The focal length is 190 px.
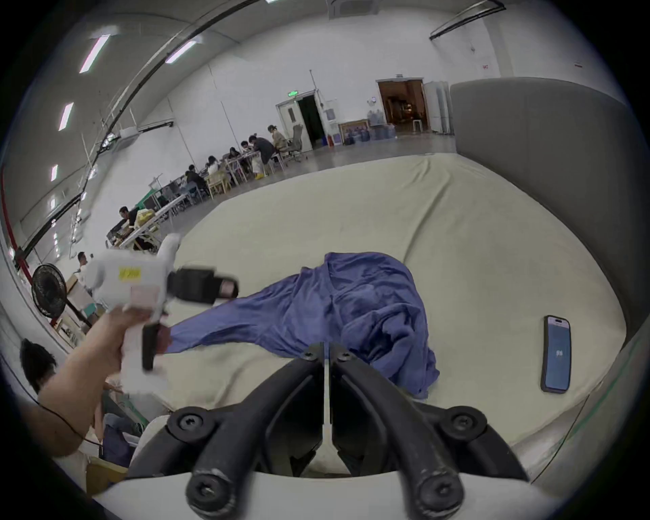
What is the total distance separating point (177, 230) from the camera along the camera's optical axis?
3762 millimetres

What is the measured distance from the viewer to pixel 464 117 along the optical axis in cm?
75.0

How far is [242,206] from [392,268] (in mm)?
1129

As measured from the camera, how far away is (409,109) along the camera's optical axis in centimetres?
541.0

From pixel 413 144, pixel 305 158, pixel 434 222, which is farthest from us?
pixel 305 158

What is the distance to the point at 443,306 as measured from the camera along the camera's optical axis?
12.38 inches

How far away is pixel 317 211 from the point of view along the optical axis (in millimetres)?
769

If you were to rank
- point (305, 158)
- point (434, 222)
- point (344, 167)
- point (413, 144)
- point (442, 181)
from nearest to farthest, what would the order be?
point (434, 222) → point (442, 181) → point (344, 167) → point (413, 144) → point (305, 158)

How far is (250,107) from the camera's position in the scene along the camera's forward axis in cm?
525.5

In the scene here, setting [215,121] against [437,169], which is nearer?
[437,169]

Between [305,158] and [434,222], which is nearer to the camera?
[434,222]

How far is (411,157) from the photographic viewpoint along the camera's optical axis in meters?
1.103

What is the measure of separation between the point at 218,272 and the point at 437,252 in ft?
2.285

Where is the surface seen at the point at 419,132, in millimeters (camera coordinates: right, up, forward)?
(3372, 4536, 5345)

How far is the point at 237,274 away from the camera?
585mm

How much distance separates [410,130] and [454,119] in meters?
6.925

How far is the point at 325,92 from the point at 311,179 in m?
6.311

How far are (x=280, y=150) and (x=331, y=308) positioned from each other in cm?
538.9

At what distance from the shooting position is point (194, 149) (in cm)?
622.9

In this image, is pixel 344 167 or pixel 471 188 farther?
pixel 344 167

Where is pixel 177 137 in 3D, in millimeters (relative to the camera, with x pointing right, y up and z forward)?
(-6627, 5497, 5784)

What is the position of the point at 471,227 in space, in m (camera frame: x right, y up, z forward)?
(0.418, 0.094, 0.444)

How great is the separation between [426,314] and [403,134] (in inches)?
282.40
